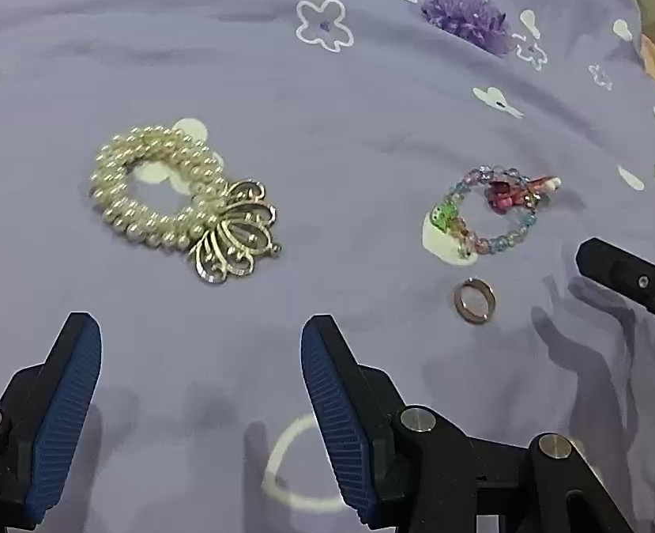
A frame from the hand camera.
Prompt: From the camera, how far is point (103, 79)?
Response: 21.5 cm, roughly.

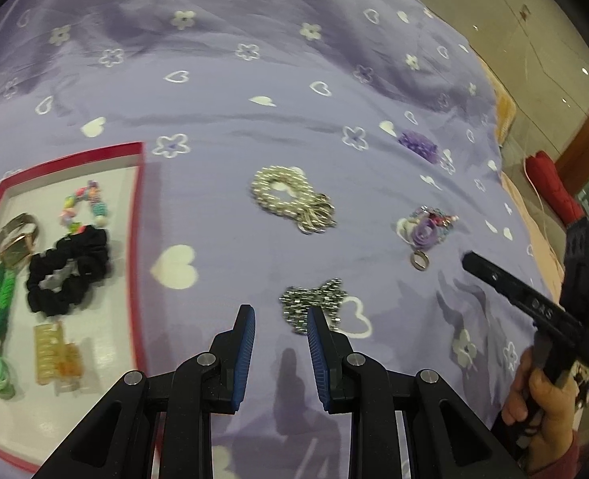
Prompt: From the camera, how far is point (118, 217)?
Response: 17.8 cm, roughly.

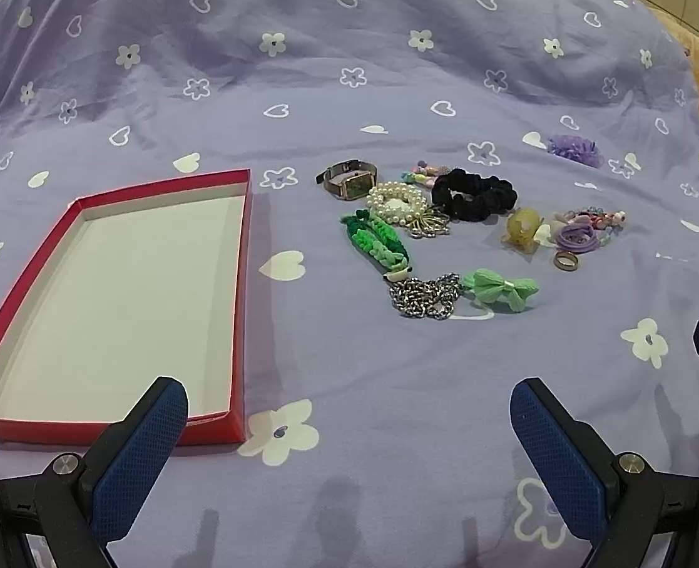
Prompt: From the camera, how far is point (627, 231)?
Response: 33.7 cm, roughly.

